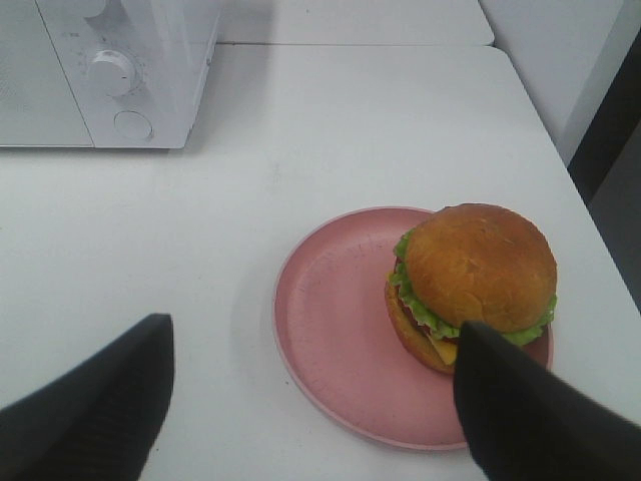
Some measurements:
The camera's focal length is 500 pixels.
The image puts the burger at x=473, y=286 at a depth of 291 mm.
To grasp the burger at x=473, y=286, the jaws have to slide right.
